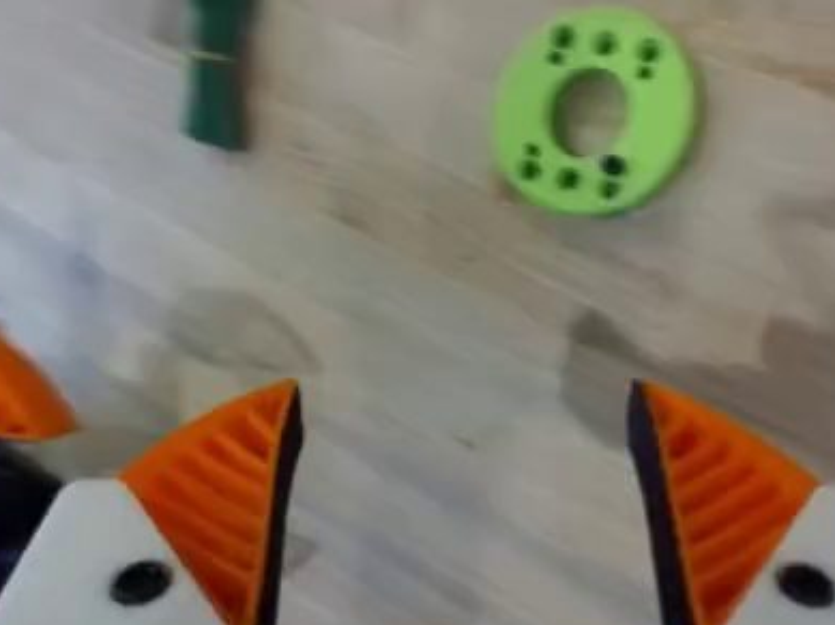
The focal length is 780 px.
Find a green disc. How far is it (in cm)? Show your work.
Location: (597, 39)
Endpoints: (496, 111), (696, 111)
Apparent size = 696 - 496 = 200 px
Real size ~ 8.7 cm
Depth = focal length * real size / apparent size = 780 * 8.7 / 200 = 33.9 cm
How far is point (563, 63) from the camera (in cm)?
34.1
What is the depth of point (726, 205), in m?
0.343
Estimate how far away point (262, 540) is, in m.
0.161
